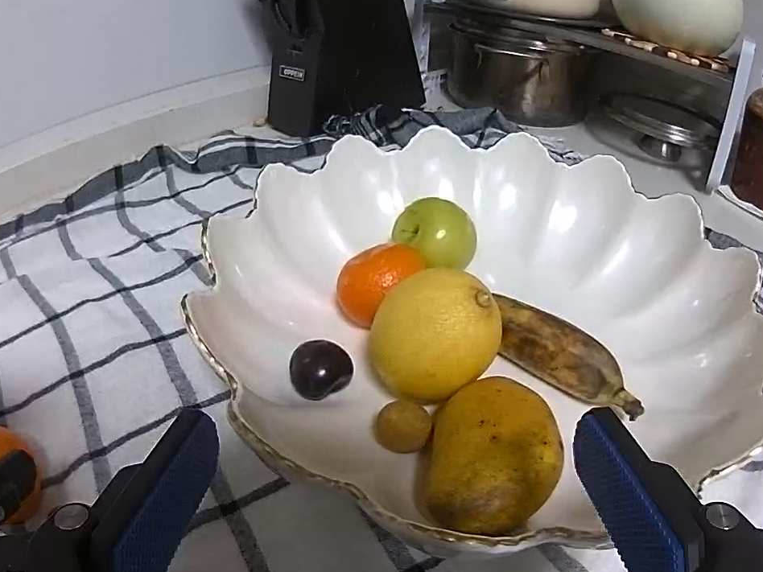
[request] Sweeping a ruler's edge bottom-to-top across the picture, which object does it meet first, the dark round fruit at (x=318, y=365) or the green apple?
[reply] The dark round fruit.
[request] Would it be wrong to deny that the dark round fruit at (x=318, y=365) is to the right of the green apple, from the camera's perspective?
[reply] No.
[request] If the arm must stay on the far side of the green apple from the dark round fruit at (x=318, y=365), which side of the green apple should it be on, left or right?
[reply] Right.
